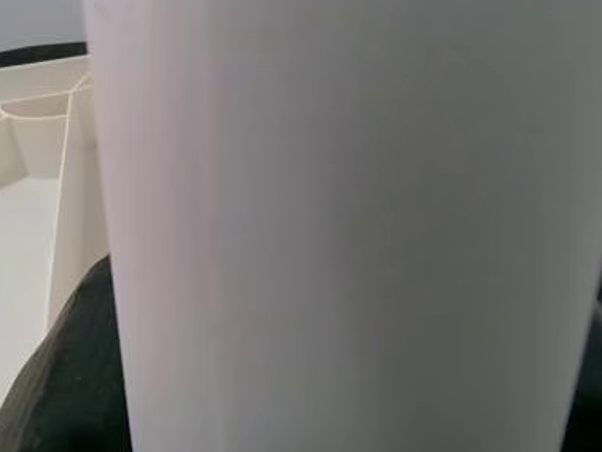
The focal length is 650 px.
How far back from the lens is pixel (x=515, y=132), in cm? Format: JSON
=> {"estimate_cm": 4.8}
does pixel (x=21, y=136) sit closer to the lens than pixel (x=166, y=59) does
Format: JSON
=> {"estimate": false}
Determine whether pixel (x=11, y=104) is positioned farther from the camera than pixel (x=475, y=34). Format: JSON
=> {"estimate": true}
